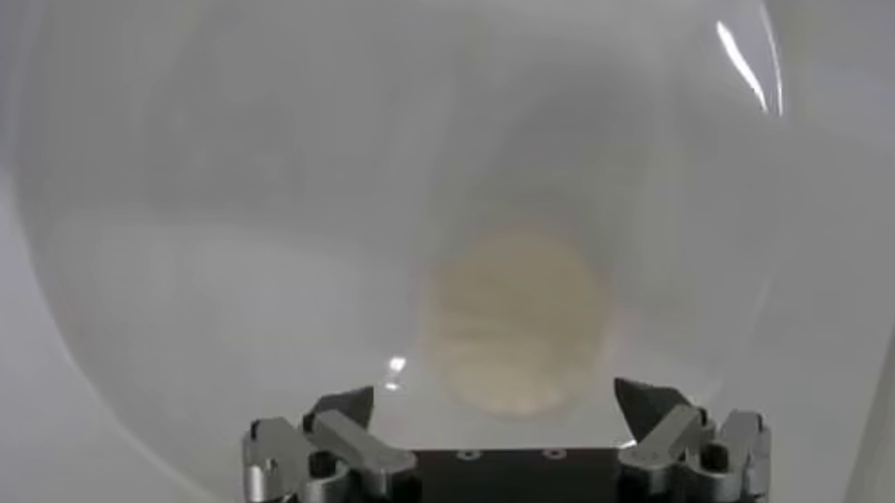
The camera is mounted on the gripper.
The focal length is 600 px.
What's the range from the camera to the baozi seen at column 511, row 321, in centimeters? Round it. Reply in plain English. Somewhere near 27 cm.
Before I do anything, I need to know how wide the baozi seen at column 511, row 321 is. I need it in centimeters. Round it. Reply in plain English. Looks like 8 cm.
